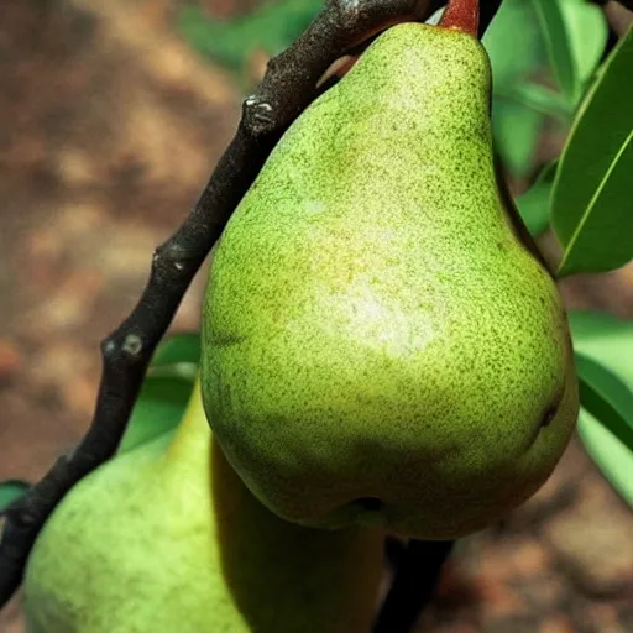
The z-distance from the camera to the pear at (387, 310) is 40.0 centimeters.
Of pixel (529, 315) and pixel (177, 523), the lower depth value goes to pixel (529, 315).
The photo places pixel (173, 490) at a depth of 48.5 centimeters.
Looking through the camera, pixel (401, 145) is about 42.2 centimeters away.
